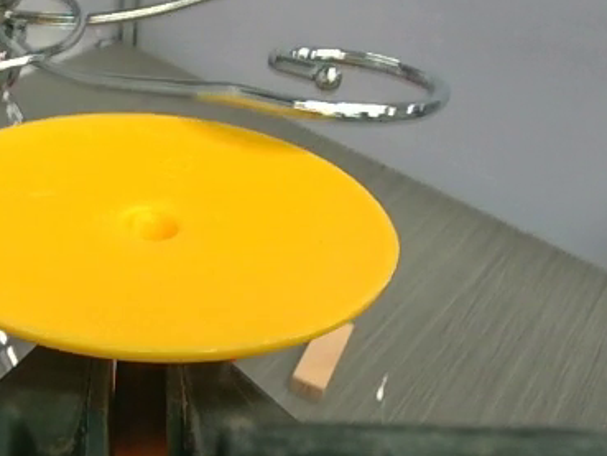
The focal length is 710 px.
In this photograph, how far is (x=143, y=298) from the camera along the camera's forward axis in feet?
0.306

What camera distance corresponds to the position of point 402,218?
0.731 meters

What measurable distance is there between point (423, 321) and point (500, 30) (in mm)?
303

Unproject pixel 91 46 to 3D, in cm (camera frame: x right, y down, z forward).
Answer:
(-28.4, -24.3, 91.8)

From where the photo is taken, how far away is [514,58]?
0.732m

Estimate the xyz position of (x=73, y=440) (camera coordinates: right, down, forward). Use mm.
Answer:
(-24, 22, 70)

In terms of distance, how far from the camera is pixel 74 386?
9.0 cm

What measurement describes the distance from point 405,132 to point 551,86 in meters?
0.150

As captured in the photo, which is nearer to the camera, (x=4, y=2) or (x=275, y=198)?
(x=275, y=198)

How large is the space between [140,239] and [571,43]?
67.3 centimetres

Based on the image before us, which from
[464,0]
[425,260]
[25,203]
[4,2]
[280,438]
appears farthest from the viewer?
[464,0]

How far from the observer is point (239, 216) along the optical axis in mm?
114

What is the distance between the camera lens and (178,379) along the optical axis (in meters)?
0.097

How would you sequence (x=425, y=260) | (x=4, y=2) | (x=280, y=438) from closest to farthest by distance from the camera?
(x=280, y=438) < (x=4, y=2) < (x=425, y=260)

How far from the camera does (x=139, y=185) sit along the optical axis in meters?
0.118

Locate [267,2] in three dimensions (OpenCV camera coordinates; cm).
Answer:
(-4.5, -26.5, 84.3)

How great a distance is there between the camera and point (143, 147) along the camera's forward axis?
12.9cm

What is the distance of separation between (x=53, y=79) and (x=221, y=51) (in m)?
0.217

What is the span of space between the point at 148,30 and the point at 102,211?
905mm

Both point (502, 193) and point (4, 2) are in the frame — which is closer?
point (4, 2)

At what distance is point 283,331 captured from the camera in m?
0.092

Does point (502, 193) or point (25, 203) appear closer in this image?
point (25, 203)
